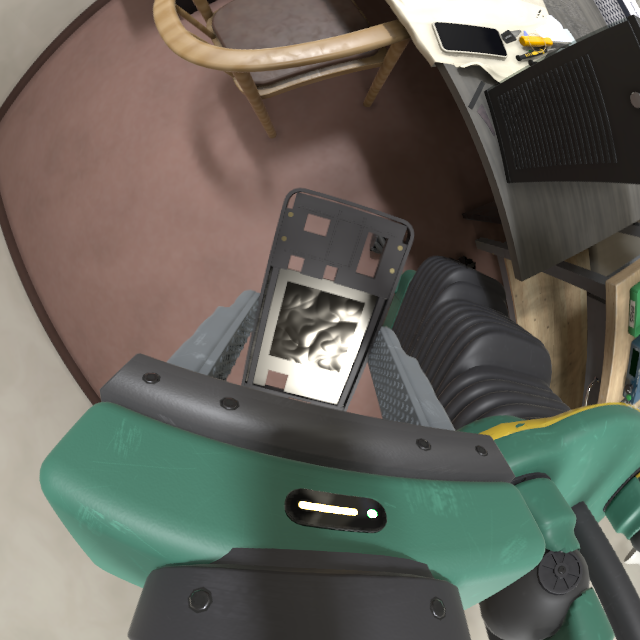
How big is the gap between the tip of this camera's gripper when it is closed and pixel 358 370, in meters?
0.041

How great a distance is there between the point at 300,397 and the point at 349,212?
0.124 metres

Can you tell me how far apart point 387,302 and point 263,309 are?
0.074m

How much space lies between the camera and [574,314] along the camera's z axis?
107.7cm

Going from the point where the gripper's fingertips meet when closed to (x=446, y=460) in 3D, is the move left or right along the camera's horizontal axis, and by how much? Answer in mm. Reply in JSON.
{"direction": "right", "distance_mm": 35}

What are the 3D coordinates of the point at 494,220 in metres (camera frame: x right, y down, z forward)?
(0.636, -0.363, 0.916)

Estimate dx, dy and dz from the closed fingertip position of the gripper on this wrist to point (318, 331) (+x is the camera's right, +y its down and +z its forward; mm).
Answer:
(2, 3, -2)

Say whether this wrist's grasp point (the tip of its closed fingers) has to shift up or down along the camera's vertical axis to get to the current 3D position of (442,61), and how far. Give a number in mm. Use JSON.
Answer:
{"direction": "up", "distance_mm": 481}

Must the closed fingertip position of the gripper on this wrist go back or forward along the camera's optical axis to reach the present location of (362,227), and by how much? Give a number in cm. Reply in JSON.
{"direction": "back", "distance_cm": 2.8}

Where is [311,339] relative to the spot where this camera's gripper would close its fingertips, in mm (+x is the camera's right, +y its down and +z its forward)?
(-3, 8, 0)

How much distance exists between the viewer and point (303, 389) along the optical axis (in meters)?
0.200

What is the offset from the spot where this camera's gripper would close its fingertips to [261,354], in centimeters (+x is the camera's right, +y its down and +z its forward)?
(-3.5, 1.8, 0.5)

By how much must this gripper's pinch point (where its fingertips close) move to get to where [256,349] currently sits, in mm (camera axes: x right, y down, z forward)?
(-38, 15, -1)

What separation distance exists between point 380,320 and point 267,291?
6.9 cm

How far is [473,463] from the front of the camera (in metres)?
0.067

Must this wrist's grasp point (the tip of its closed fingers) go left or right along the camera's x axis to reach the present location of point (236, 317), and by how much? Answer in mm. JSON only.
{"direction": "left", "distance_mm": 36}

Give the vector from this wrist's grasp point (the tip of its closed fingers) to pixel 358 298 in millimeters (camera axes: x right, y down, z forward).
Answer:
(26, -17, -9)

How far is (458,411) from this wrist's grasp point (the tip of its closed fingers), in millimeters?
394

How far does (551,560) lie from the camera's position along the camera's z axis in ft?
0.435

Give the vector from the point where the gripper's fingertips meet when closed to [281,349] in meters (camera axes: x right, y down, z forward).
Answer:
(-0.022, 0.015, 0.003)
